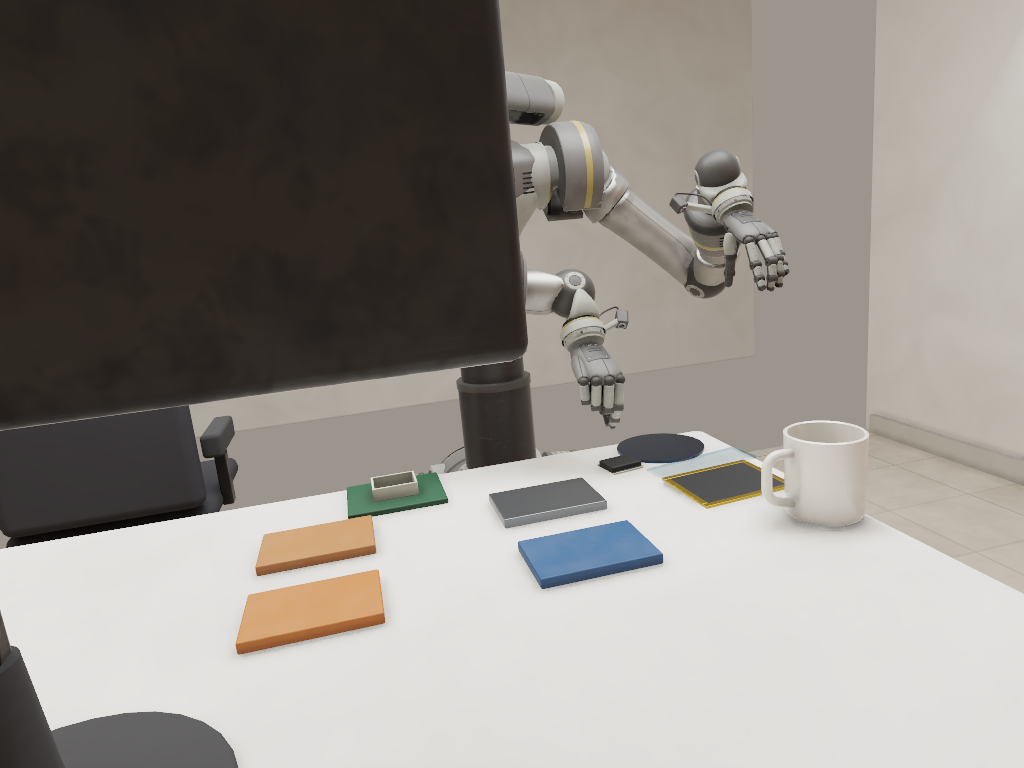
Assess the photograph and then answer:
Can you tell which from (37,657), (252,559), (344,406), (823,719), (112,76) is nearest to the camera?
(112,76)

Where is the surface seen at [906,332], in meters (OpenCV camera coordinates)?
(1.754, -0.229, 3.012)

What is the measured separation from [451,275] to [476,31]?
13.6cm

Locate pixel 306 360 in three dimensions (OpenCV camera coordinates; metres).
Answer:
(-0.119, -0.014, 0.392)

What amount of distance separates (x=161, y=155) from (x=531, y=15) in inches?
179.52

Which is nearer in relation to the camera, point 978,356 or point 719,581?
point 719,581

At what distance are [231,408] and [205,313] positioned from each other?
4.280 metres

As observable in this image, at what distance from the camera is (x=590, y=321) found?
95.4 cm

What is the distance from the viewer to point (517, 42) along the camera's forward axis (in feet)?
14.205

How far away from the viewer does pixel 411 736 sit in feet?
1.573

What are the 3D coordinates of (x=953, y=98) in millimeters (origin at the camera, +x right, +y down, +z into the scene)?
(1715, -1109, 2631)

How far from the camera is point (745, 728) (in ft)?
1.503

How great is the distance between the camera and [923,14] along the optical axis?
8.880 ft

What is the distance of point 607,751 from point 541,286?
0.648 meters

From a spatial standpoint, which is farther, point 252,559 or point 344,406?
point 344,406

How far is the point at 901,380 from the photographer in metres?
3.078

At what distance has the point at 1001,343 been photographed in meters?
2.579

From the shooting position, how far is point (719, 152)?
3.584 ft

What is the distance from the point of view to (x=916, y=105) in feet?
9.178

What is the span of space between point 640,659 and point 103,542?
70.9cm

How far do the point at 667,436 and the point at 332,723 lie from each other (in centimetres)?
70.5

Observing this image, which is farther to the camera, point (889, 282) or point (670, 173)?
point (670, 173)

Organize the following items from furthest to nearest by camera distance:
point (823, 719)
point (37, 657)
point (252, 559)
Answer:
1. point (252, 559)
2. point (37, 657)
3. point (823, 719)
